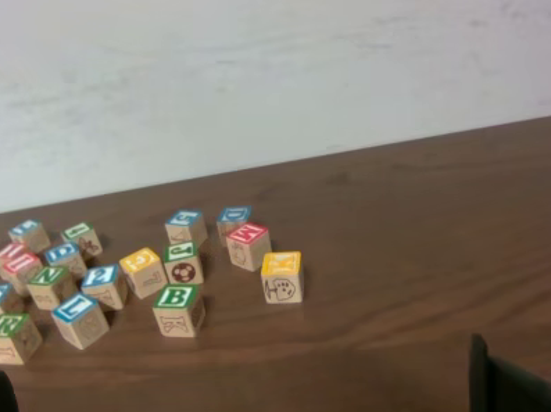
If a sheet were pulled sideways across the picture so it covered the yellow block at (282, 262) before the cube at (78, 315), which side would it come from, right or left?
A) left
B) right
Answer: B
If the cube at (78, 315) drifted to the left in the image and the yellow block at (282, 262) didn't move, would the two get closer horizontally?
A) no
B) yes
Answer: A
